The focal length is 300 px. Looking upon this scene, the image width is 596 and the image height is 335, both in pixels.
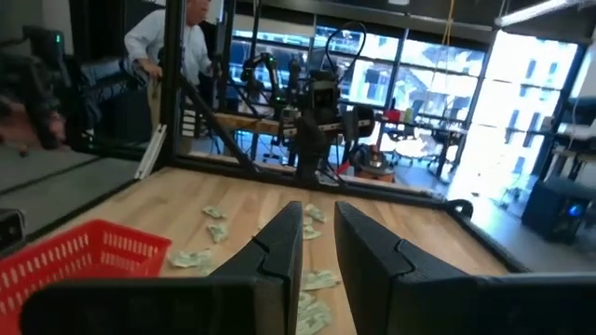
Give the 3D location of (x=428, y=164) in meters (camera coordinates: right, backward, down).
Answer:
(1.721, -3.932, -0.021)

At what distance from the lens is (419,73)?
3.910 metres

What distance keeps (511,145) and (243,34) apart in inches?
139.68

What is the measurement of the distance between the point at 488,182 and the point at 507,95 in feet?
3.825

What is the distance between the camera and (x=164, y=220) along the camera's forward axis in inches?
19.99

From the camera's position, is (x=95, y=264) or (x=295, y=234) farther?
(x=95, y=264)

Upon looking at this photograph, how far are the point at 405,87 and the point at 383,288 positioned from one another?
4.258m

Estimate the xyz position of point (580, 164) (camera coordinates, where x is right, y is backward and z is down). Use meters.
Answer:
(2.850, -3.015, -0.015)

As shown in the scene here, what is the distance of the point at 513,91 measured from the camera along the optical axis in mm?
3834

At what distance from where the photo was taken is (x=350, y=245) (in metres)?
0.088

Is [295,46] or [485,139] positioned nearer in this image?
[295,46]

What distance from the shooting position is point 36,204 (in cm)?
196.8

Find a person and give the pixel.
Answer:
(194, 46)

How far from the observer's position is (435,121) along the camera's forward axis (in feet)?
13.015

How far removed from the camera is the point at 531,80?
12.445 feet

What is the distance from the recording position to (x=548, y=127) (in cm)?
361.9

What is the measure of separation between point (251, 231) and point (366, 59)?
150.42 inches

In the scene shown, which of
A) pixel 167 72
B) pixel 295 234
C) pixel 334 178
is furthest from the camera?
pixel 334 178
